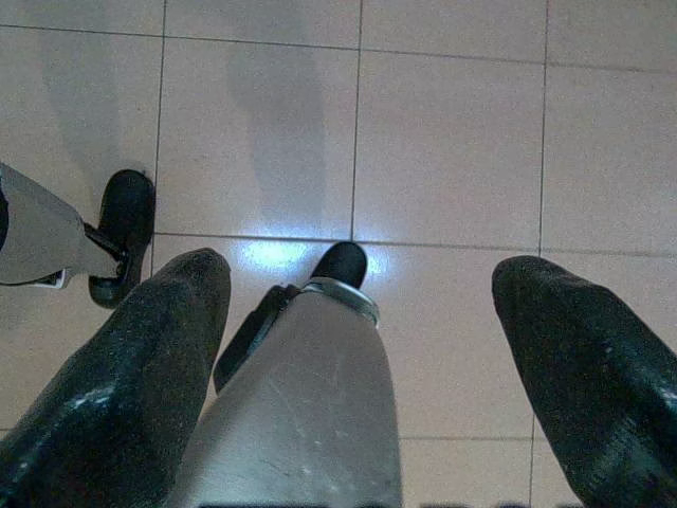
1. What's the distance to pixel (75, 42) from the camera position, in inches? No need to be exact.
24 inches, roughly.
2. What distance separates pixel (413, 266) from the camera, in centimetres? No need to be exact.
64 centimetres from the camera.
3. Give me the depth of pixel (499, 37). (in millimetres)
Looks like 636 millimetres.
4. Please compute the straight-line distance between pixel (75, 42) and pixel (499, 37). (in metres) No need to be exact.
approx 0.62 metres
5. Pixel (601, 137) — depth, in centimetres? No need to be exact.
Close to 65 centimetres.
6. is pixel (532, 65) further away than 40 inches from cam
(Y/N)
N
